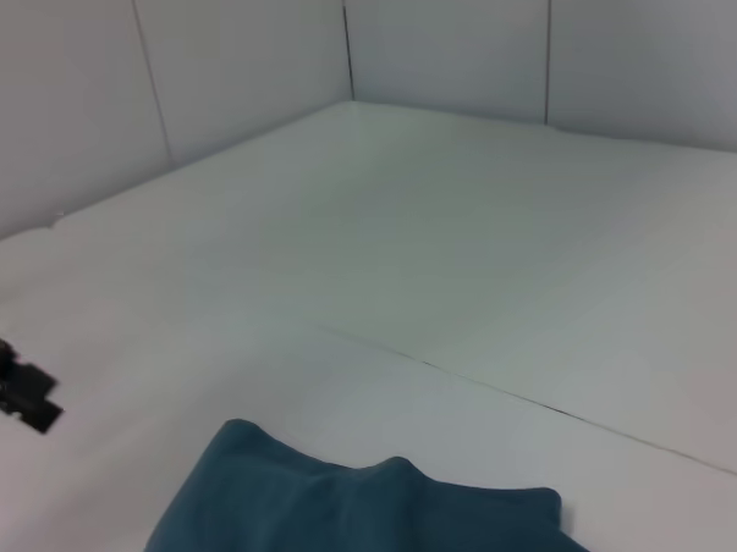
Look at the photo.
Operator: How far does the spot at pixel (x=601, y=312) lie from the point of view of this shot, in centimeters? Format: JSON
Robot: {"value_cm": 64.6}
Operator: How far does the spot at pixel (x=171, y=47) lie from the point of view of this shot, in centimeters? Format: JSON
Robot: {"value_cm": 107.1}
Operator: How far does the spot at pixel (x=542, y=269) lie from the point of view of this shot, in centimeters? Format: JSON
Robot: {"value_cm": 72.4}
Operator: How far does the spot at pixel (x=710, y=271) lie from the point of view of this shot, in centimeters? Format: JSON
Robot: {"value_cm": 68.8}
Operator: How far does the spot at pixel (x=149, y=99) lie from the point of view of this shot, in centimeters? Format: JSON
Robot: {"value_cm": 106.8}
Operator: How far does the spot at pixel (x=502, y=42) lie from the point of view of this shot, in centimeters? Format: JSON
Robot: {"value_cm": 110.2}
